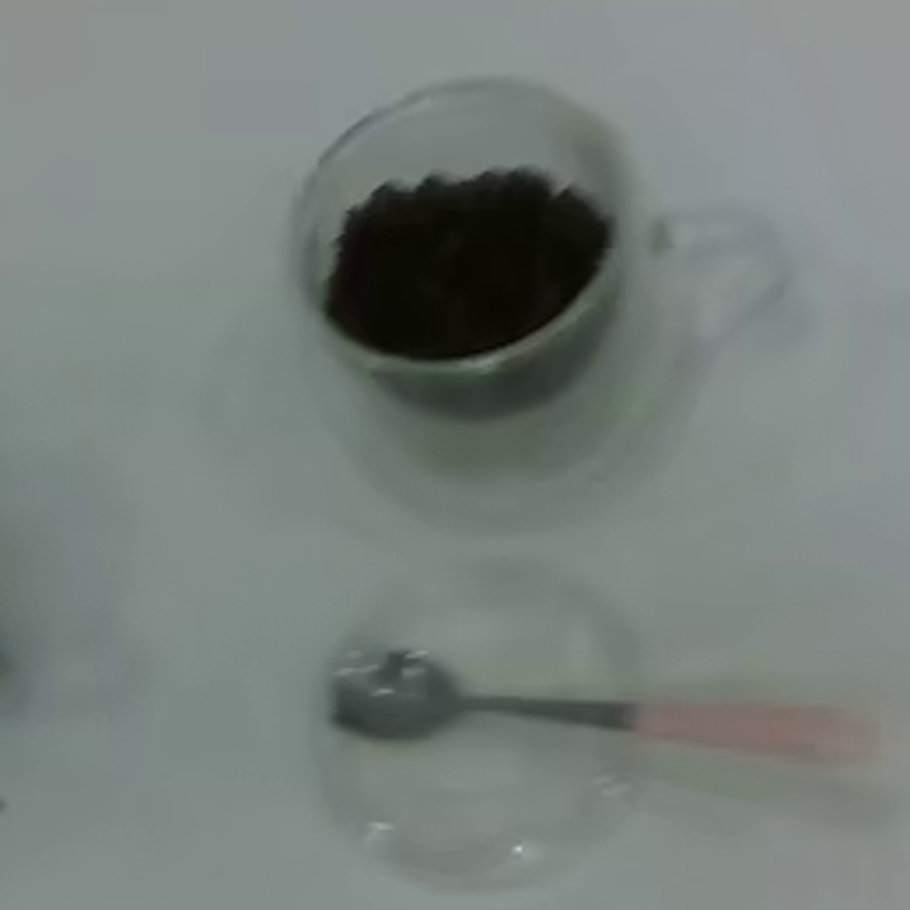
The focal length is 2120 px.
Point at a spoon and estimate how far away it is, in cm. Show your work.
Location: (386, 691)
Edges: (334, 691), (866, 721)
Size in pixels = √((866 - 334)² + (721 - 691)²) = 533 px
Physical size ≈ 13.3 cm
Distance from the camera = focal length · physical size / size in pixels = 2120 · 13.3 / 533 = 52.9 cm
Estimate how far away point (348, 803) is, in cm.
54.3
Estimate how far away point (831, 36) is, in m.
0.600
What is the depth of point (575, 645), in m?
0.545
